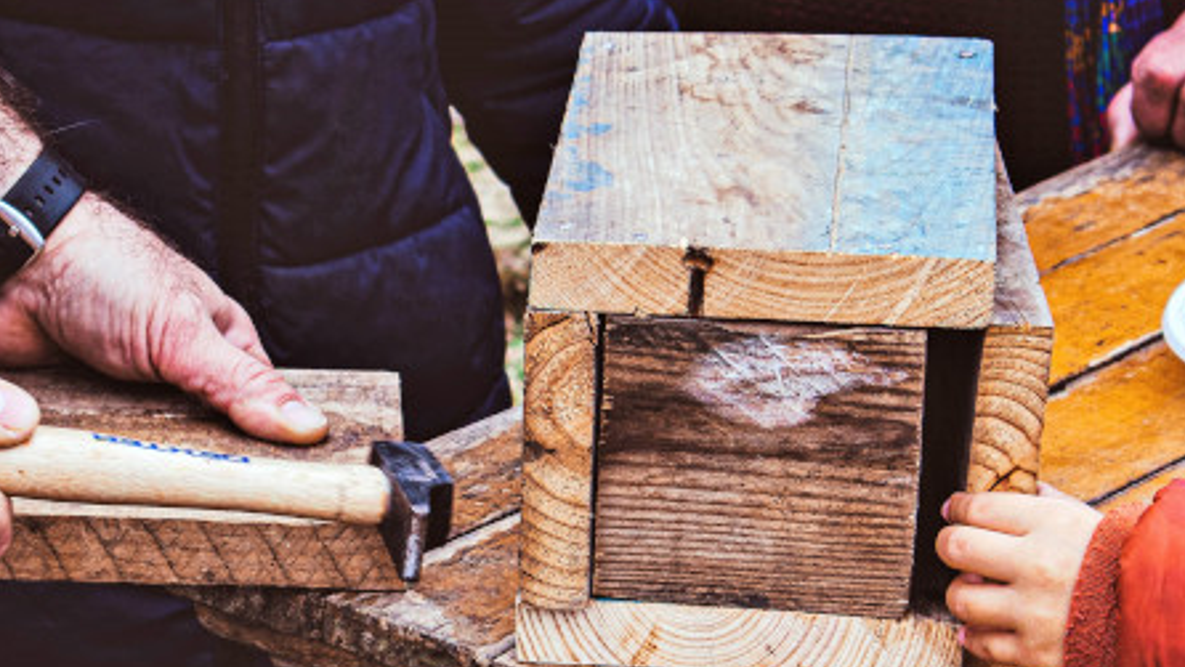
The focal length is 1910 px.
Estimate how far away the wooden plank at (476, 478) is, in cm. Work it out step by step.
Edges: (472, 423), (498, 520)
True size ~ 9.3 cm
Size in pixels = sqrt((498 - 472)**2 + (520 - 423)**2) = 100 px
Depth = focal length * true size / size in pixels = 1910 * 9.3 / 100 = 177.6 cm
